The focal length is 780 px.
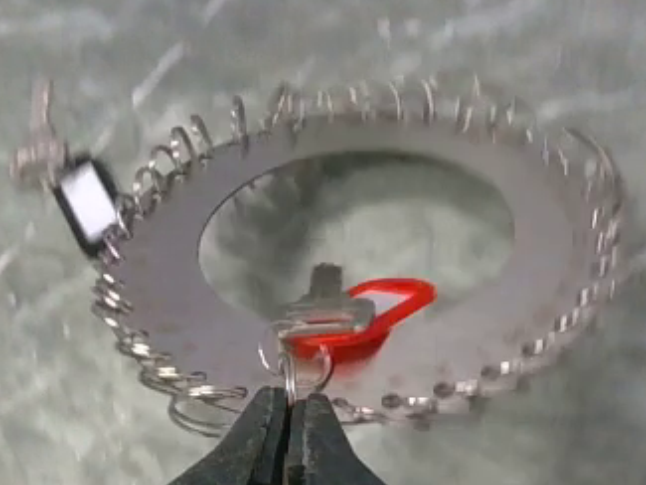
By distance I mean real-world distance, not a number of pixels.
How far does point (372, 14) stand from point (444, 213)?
0.087 metres

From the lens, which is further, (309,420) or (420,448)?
(420,448)

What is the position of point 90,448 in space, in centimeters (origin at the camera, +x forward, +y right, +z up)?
(25.2, -7.7, -6.8)

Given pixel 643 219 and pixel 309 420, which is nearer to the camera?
pixel 309 420

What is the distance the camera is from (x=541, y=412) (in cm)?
21.9

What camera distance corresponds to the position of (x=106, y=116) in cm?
30.9

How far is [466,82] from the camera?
0.890 ft

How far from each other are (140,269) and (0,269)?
0.073 meters

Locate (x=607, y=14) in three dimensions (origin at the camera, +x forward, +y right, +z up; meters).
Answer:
(0.267, 0.095, 0.076)

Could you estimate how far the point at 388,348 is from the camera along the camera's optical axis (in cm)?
20.7

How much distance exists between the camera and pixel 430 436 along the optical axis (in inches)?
8.84

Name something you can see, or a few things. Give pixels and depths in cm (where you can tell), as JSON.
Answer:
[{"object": "keyring", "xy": [511, 271]}, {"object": "red-headed key", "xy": [364, 315], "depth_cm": 21.9}]

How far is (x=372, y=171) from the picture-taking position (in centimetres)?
26.6

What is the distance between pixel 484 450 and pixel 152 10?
0.219m

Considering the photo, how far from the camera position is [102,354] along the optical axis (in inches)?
10.48

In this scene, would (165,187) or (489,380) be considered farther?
(165,187)

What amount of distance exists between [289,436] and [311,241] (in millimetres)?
146

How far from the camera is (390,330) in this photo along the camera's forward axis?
0.699 ft
